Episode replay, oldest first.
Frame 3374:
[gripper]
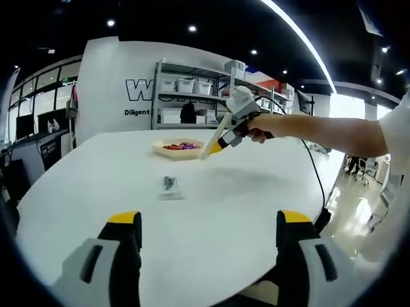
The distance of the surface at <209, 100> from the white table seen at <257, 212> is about 3.025 meters.
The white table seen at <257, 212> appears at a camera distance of 0.212 meters.
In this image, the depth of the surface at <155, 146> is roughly 0.462 meters.
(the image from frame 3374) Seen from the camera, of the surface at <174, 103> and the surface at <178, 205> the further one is the surface at <174, 103>.
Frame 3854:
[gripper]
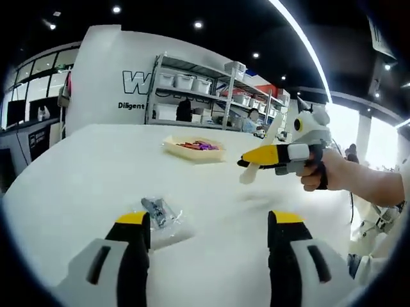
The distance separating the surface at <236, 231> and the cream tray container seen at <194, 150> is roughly 0.237 meters.
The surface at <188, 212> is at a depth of 0.171 meters.
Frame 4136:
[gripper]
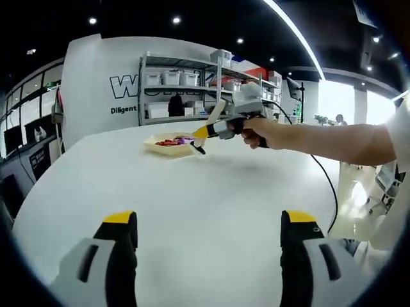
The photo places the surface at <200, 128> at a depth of 0.326 meters.
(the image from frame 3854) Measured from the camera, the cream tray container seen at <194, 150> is 0.346 meters away.
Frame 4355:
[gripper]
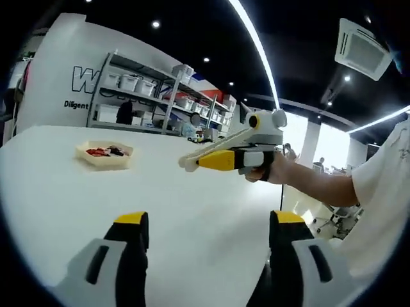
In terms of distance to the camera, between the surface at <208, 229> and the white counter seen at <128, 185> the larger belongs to the white counter seen at <128, 185>.
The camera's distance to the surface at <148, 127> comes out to 2.330 meters.
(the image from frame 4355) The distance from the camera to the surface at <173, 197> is 0.275 meters.
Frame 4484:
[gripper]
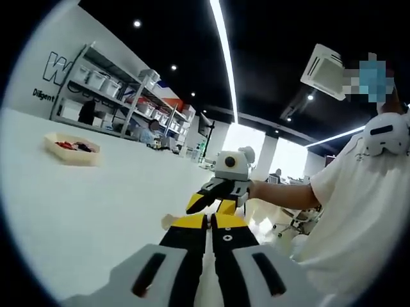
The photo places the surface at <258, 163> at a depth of 5.259 meters.
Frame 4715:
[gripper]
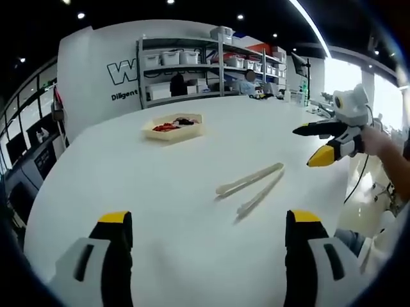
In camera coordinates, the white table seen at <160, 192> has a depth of 0.201 meters.
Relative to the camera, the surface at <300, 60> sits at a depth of 1.328 meters.
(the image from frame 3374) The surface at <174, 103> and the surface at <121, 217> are 2.883 meters apart.
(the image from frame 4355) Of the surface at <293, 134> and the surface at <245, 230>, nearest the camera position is the surface at <245, 230>.
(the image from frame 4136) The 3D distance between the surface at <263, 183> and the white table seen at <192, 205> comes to 0.153 meters.
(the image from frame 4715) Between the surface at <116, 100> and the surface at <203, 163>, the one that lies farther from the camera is the surface at <116, 100>.
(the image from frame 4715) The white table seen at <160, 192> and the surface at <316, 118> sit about 0.936 meters from each other.
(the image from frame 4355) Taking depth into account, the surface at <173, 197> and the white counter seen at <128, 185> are 0.106 meters apart.
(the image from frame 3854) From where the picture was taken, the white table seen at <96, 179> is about 0.182 meters away.
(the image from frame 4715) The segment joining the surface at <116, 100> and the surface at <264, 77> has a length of 3.484 meters.
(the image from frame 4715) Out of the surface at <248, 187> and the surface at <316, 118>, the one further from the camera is the surface at <316, 118>.
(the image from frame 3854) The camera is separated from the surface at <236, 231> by 0.146 meters.
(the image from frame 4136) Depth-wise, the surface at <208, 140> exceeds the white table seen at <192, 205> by 0.380 meters.
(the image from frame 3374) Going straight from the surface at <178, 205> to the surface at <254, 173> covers 0.244 meters.
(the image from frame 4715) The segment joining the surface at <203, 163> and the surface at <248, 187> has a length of 0.105 meters.
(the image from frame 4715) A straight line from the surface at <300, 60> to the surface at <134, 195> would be 2.451 meters long.
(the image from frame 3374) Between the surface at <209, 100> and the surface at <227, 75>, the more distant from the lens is the surface at <209, 100>.
